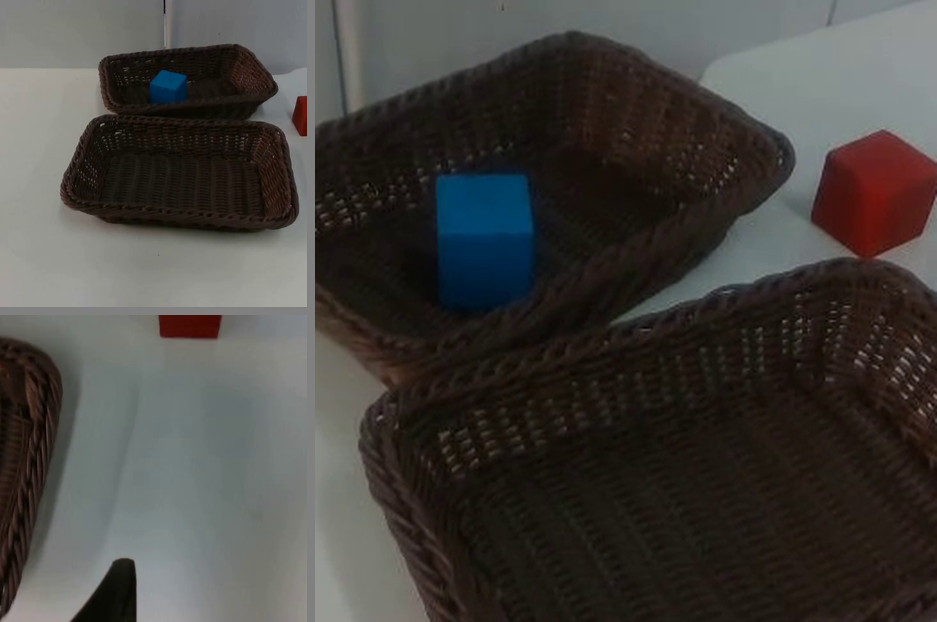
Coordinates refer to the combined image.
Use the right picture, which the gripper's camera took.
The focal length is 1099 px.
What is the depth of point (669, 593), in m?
0.48
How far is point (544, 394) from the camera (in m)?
0.52
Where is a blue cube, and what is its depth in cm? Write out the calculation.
Location: (488, 238)
Edge pixels: (439, 243), (535, 241)
Size in pixels = √((535 − 439)² + (243 − 241)²) = 96 px
Physical size ≈ 5.0 cm
Depth = focal length × physical size ÷ size in pixels = 1099 × 5.0 ÷ 96 = 57.2 cm
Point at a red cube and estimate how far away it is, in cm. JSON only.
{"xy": [876, 191], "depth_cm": 63.9}
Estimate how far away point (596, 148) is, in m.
0.70
